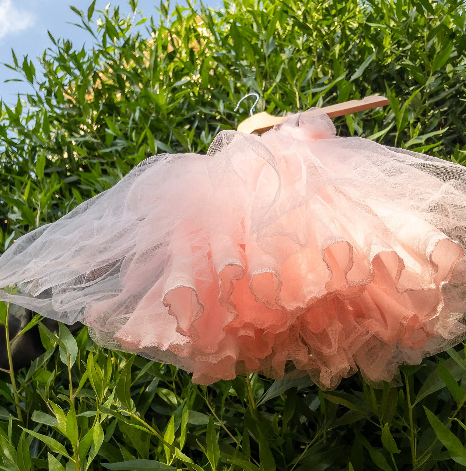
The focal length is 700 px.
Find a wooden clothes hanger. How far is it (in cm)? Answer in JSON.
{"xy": [331, 112], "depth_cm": 164.4}
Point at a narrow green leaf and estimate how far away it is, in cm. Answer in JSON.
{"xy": [125, 385], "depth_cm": 145.9}
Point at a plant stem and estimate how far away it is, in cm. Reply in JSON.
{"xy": [11, 366], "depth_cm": 164.3}
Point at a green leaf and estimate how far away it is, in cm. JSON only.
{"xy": [284, 387], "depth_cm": 155.3}
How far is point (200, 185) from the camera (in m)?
1.449
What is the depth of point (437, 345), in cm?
137.6
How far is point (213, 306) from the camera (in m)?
1.319
